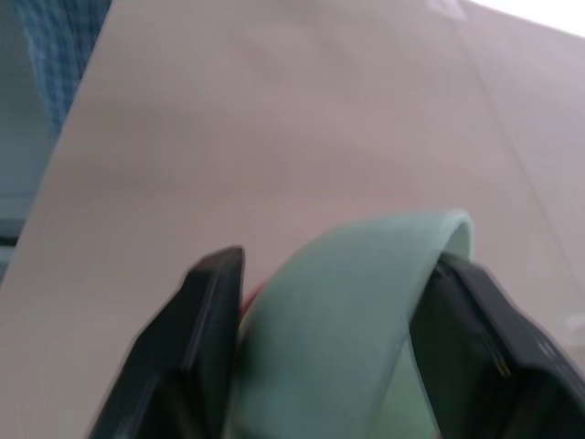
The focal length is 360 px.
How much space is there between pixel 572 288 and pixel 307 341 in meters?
0.322

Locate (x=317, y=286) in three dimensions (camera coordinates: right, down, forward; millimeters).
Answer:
(7, 15, 82)

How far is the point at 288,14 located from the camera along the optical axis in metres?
0.357

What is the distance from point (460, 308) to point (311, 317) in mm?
30

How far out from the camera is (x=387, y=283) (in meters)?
0.075

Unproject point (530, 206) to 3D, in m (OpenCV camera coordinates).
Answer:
(0.227, -0.011, 0.330)

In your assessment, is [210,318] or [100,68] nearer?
[210,318]

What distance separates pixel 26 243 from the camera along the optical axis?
182 millimetres

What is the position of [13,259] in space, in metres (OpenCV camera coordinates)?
(-0.136, 0.020, 0.177)

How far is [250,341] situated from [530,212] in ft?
1.109

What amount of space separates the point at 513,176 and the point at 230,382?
1.191 ft

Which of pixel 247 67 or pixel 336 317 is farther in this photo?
pixel 247 67

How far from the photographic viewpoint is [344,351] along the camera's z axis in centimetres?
7.0

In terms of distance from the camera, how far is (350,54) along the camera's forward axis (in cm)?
35.7

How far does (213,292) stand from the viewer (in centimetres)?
6.9

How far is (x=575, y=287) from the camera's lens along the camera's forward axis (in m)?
0.295

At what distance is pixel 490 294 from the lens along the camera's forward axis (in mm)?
67

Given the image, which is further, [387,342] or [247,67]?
[247,67]

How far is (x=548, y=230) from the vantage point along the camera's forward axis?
0.321 m

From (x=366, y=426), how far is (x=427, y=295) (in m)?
0.029
